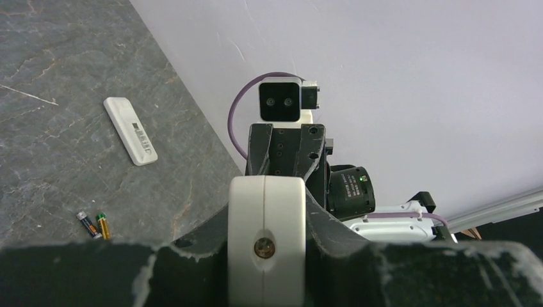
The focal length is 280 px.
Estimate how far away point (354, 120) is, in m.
0.69
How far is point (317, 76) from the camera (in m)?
0.68
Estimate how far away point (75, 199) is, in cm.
37.3
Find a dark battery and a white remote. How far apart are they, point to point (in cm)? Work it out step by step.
Dark battery: pixel (85, 220), depth ≈ 36.6 cm
White remote: pixel (119, 109), depth ≈ 48.4 cm
Difference across the image ≈ 17.0 cm
Depth difference = 48.4 - 36.6 = 11.8 cm
Distance = √(difference across the image² + depth difference²) = √(17.0² + 11.8²) = 20.7 cm
